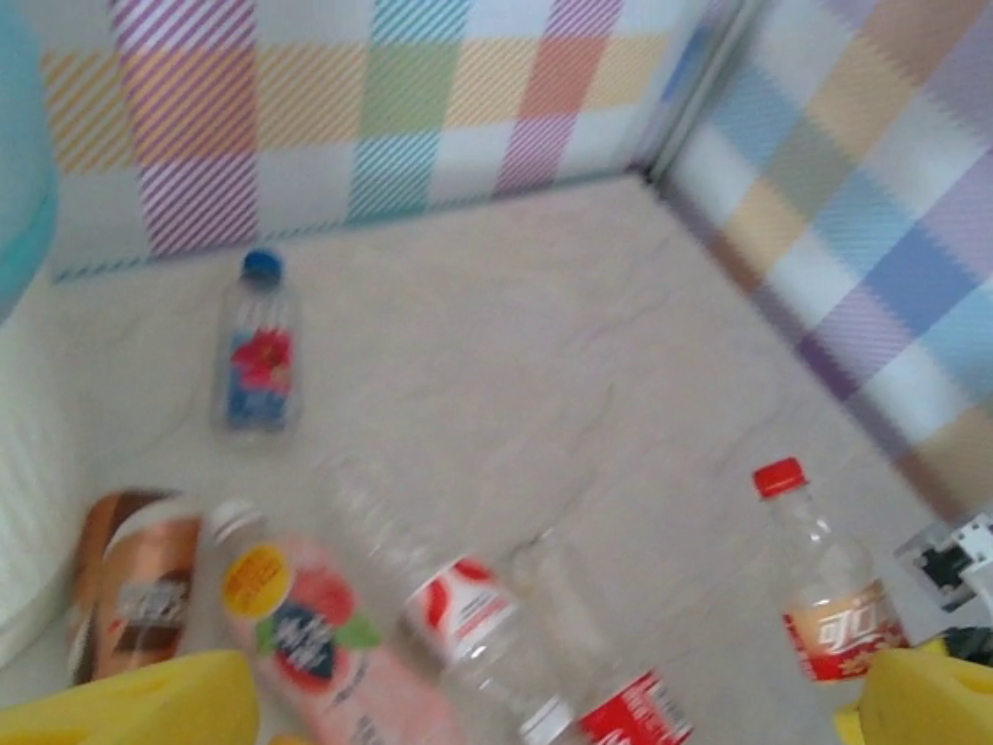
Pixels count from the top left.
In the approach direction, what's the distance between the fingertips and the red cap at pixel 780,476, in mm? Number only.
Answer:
279
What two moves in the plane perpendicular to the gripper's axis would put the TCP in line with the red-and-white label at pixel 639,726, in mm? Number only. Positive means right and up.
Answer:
(53, -277)
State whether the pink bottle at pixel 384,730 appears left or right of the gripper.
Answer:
left
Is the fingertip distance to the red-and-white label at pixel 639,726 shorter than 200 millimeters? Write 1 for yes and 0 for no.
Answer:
0
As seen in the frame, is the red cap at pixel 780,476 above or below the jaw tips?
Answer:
above
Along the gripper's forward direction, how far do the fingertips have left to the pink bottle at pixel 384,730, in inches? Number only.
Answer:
7.5
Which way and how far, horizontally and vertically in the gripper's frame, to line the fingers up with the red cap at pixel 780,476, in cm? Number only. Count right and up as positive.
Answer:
(13.2, -13.0)
